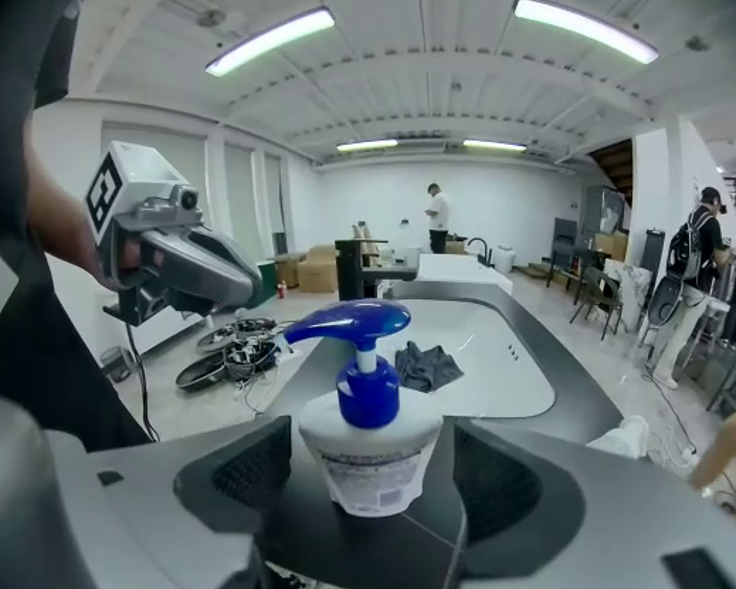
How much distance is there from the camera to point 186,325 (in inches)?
75.65

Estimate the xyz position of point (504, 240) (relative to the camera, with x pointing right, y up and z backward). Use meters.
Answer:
(3.199, 1.329, -4.528)

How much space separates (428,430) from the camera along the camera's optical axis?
0.313 ft

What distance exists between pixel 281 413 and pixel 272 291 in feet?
10.848

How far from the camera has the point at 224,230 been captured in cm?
290.3

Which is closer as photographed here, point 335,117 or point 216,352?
point 216,352

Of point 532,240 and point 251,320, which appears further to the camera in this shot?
point 532,240

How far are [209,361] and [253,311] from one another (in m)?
1.262

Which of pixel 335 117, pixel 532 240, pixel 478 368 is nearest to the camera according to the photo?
pixel 478 368

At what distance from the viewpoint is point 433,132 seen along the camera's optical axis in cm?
369.8

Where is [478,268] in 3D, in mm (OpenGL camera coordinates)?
(1113, 272, -2021)

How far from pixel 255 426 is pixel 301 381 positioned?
0.239 metres

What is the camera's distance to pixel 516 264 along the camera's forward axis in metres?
4.577

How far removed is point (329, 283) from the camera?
3.225m

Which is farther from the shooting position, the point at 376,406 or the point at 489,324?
the point at 489,324

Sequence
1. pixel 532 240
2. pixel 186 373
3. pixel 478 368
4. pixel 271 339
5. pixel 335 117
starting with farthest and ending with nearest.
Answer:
pixel 532 240
pixel 335 117
pixel 271 339
pixel 186 373
pixel 478 368

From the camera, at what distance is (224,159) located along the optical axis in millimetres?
2859

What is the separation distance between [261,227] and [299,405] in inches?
171.00

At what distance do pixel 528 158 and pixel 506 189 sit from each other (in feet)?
2.915

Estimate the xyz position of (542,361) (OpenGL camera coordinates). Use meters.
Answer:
(0.299, -0.108, -0.293)

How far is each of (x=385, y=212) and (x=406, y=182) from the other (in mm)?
878

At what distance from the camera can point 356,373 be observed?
0.298 feet

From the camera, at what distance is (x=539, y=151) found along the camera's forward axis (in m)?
3.434
